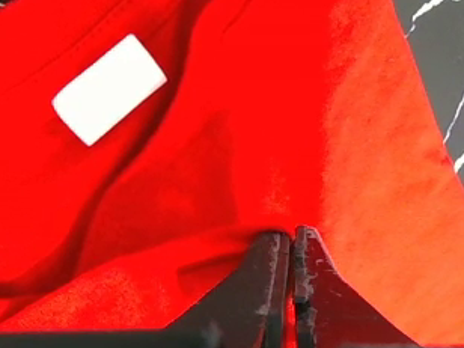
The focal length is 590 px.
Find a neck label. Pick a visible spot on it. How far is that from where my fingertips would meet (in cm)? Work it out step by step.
Where the fingertips would meet: at (293, 241), depth ~ 14.9 cm
Neck label: at (110, 89), depth ~ 14.5 cm
Ahead = object depth - fingertip depth = 14.5 - 14.9 = -0.4 cm
Right of the fingertips ~ -4.5 cm
Down from the fingertips ~ -3.8 cm
Distance = sqrt(ahead**2 + right**2 + down**2) = sqrt((-0.4)**2 + (-4.5)**2 + (-3.8)**2) = 5.9 cm
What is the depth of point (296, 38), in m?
0.16
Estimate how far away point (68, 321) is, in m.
0.15
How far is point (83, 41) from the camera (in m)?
0.14
